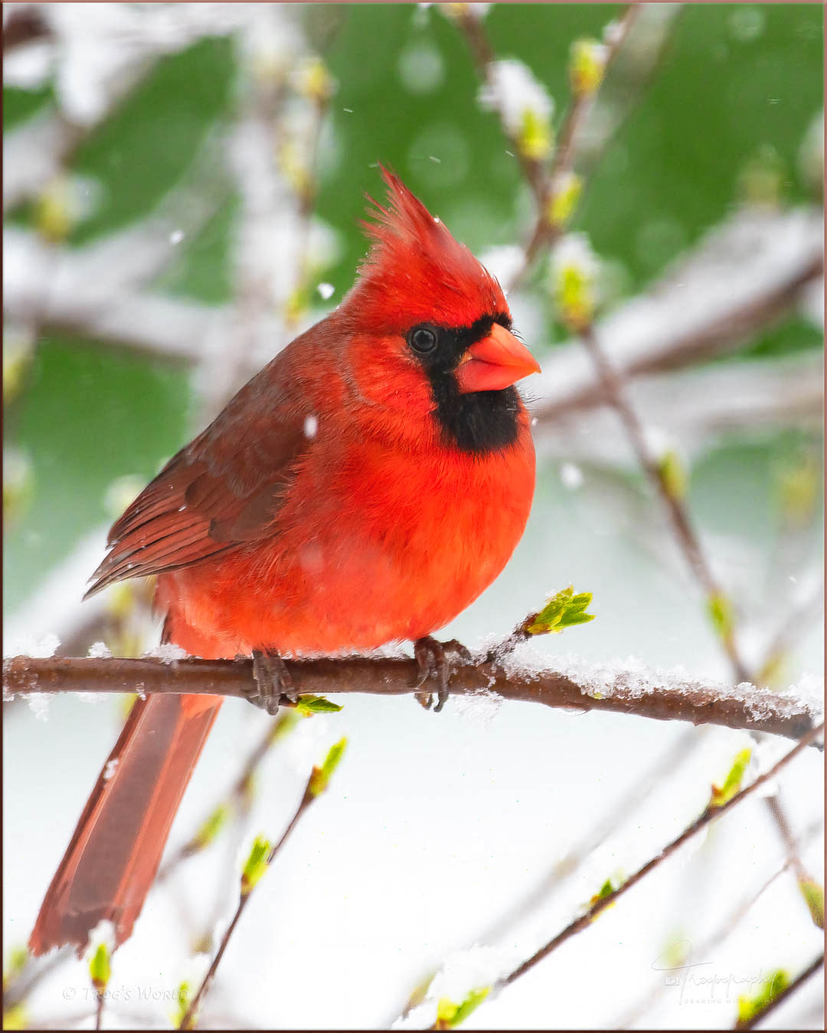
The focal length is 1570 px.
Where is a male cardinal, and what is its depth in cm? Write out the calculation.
Pixel: (315, 523)
Opposite edges: (30, 944), (483, 268)
Apparent size = √((483 - 30)² + (944 - 268)²) = 814 px
Actual size ≈ 20.0 cm
Distance from the camera = focal length · actual size / apparent size = 1570 · 20.0 / 814 = 38.6 cm
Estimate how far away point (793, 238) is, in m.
0.56
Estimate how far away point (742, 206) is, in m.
0.55
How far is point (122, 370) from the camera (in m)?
0.55
